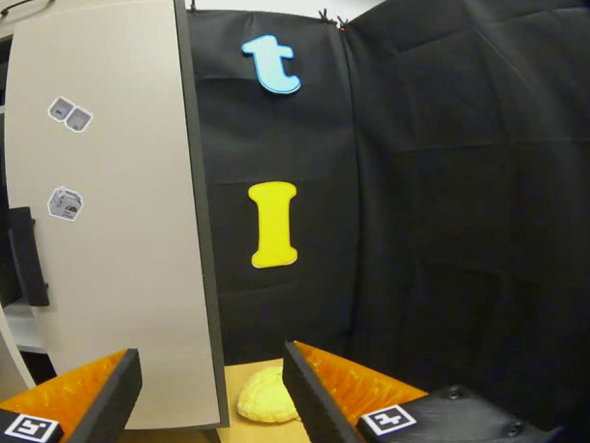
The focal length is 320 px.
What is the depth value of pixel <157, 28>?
Roughly 0.326 metres from the viewpoint.
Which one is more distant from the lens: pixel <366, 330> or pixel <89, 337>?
The farther one is pixel <366, 330>.
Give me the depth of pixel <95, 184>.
Around 0.331 metres.
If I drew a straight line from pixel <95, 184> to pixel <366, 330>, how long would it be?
roughly 1.193 metres
